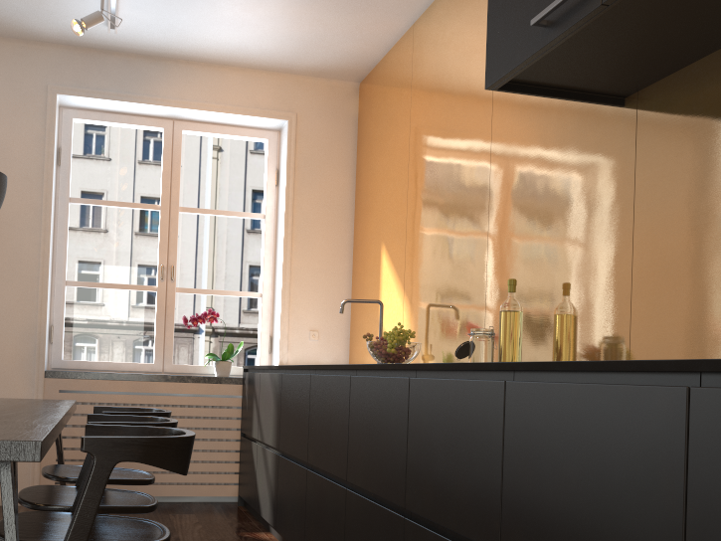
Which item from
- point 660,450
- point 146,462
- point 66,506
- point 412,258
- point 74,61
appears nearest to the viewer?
point 660,450

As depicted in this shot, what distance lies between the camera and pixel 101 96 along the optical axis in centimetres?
549

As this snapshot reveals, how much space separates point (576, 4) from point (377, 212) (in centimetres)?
318

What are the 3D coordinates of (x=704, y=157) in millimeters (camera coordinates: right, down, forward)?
(937, -304, 2462)

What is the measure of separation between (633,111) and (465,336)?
1419 millimetres

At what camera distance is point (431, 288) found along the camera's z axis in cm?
440

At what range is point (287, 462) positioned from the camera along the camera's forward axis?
13.3ft

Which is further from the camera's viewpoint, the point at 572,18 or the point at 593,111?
the point at 593,111

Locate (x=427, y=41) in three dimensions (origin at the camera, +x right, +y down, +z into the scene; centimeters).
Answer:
(35, -119, 474)

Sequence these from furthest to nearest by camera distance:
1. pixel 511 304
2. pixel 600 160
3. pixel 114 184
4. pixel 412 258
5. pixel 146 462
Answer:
pixel 114 184, pixel 412 258, pixel 511 304, pixel 600 160, pixel 146 462

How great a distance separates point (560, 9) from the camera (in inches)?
91.5

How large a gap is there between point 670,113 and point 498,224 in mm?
1149

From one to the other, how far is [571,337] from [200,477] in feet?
10.2

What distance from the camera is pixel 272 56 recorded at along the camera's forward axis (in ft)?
18.2

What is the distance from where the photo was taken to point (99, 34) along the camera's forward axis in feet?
17.3

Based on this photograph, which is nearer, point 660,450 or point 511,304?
point 660,450

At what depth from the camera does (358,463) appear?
295 cm

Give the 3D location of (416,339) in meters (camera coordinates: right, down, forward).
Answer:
(0.29, 0.36, 4.55)

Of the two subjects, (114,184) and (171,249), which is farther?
(114,184)

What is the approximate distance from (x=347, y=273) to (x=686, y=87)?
345 cm

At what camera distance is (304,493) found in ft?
12.1

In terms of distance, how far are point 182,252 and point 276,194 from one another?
50750mm

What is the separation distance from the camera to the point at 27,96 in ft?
17.7
